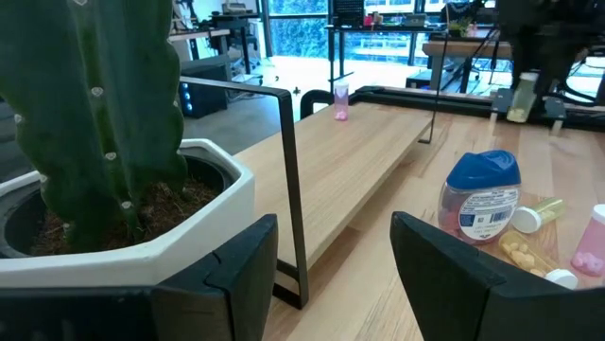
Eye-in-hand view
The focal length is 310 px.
A curtain drawn sideways across the camera's view hides the ribbed cactus sooner than the pink bottle near (341,85). Was it drawn from the left or right?
=> left
A time-of-flight sensor at the camera times light round trips. Which gives the shorter round trip: the ribbed cactus or the pink bottle near (341,85)?
=> the ribbed cactus
If a radar at the camera scanned the scene, which of the ribbed cactus or the pink bottle near (341,85) would give the longer echo delay?
=> the pink bottle
If this photo were flipped left to right, would the ribbed cactus appear to the left or right of the pink bottle near (341,85)?
=> right
